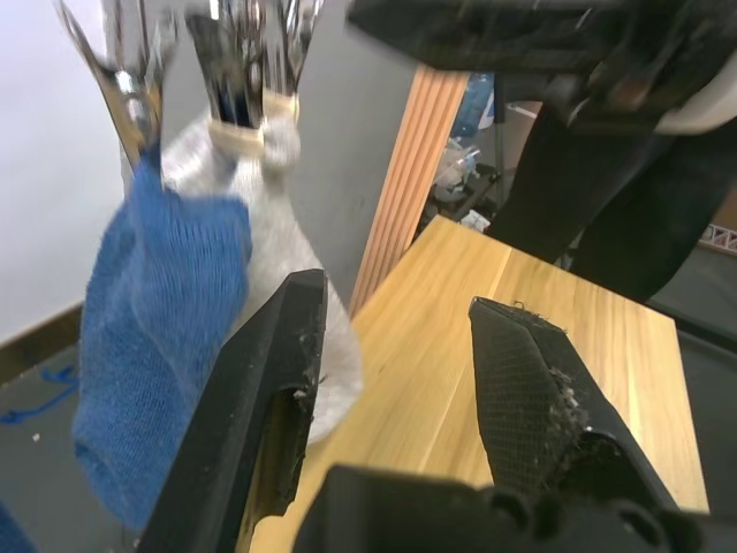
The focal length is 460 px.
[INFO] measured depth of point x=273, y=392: 6 cm
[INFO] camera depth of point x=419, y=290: 39 cm
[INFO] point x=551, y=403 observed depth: 7 cm
